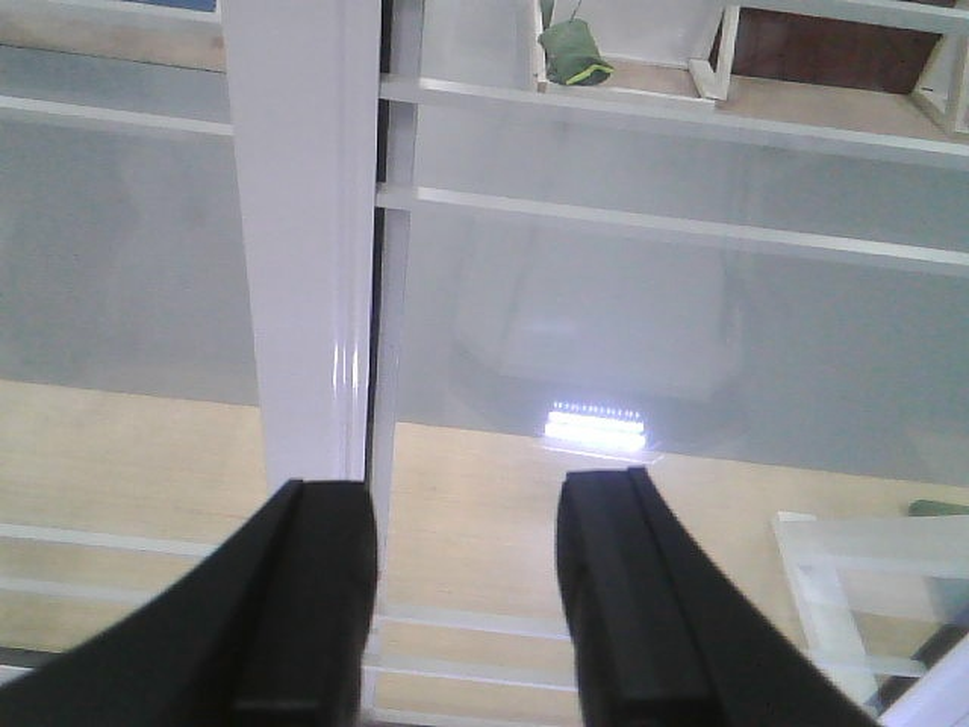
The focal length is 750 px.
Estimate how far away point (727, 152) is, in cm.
40.8
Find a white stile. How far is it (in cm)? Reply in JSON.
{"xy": [303, 227], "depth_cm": 44.4}
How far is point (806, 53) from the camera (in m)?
0.376
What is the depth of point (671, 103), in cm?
39.5
